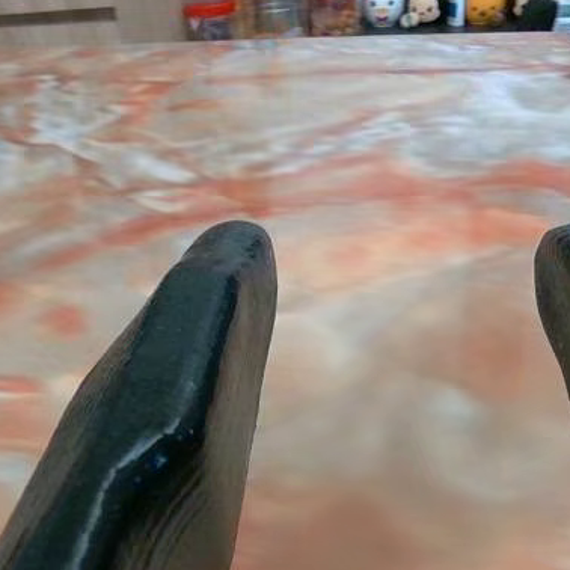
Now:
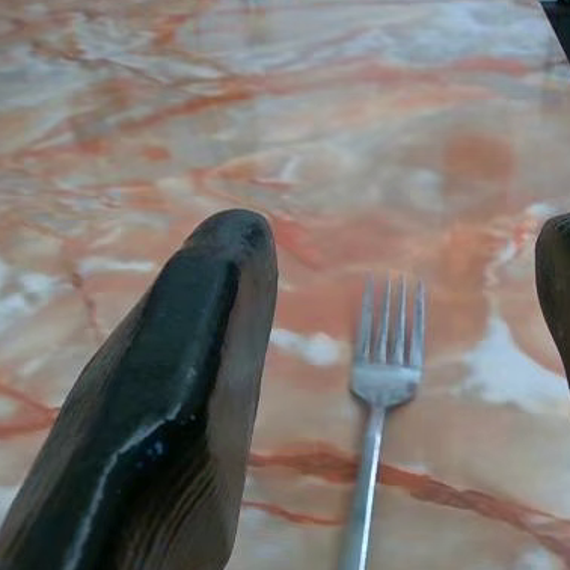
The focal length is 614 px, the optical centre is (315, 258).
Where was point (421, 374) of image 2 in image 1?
out of view
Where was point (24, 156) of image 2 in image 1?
out of view
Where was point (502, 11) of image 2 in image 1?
[550, 88]
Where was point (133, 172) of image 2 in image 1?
[23, 358]
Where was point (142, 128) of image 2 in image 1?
[62, 269]
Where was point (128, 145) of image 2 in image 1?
[35, 300]
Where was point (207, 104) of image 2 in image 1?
[158, 228]
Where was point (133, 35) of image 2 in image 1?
[100, 110]
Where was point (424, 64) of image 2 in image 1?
[451, 170]
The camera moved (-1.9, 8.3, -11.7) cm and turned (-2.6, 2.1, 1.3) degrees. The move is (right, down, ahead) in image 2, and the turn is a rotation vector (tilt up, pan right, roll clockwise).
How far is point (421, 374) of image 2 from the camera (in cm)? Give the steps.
Same point in image 1: out of view, so can't triangulate
Estimated depth ≈ 20.9 cm
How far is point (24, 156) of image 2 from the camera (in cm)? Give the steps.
Same point in image 1: out of view, so can't triangulate
Estimated depth ≈ 39.5 cm
